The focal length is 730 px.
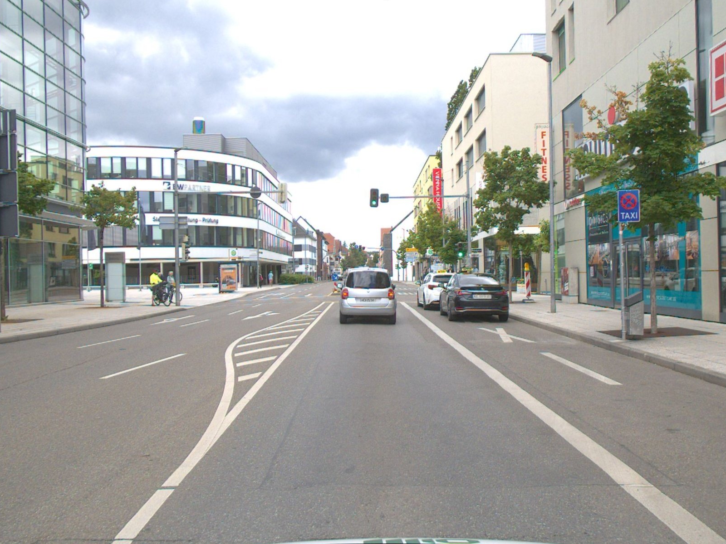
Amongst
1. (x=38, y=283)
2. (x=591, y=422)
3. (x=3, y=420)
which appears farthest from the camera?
(x=38, y=283)

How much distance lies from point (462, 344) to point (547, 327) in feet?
16.3

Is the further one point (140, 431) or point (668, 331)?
point (668, 331)

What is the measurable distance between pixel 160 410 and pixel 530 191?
24.2 meters

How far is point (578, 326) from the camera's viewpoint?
59.2ft

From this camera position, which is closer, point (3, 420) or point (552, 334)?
point (3, 420)

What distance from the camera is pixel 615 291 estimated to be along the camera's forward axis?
82.1ft

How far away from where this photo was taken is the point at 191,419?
290 inches

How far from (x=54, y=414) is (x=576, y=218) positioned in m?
25.1

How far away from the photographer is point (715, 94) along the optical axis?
55.0 ft

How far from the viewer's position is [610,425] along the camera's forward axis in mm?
7077

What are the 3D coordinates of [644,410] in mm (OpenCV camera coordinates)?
(3051, 1437, 7873)

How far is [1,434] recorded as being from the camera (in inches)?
273

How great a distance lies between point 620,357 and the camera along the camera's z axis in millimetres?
12849

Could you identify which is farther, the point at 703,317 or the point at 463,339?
the point at 703,317

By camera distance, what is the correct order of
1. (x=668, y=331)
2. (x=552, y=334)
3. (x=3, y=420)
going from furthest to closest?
1. (x=552, y=334)
2. (x=668, y=331)
3. (x=3, y=420)

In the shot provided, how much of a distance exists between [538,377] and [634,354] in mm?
3667

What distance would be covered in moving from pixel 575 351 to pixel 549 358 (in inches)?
56.8

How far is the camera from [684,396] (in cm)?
885

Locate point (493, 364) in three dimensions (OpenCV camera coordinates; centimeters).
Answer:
(211, 143, 1180)

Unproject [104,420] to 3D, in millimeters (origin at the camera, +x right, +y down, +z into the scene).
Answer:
(-2582, 1418, 7394)

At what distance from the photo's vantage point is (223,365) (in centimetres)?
1161

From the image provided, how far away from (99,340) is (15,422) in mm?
10798
